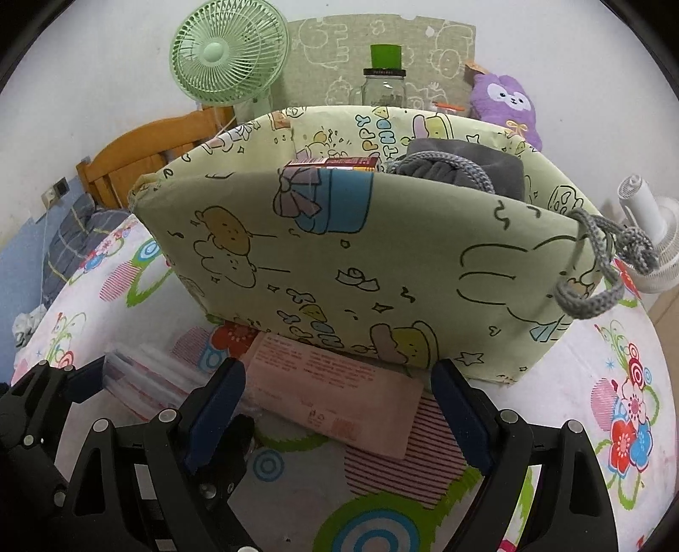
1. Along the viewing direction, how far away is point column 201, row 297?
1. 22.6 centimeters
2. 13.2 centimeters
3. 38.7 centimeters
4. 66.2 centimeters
2.
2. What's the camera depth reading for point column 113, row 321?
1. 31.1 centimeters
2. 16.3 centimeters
2.
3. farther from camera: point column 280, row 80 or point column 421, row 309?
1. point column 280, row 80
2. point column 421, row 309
1.
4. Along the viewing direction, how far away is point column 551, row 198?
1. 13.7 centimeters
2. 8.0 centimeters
2.
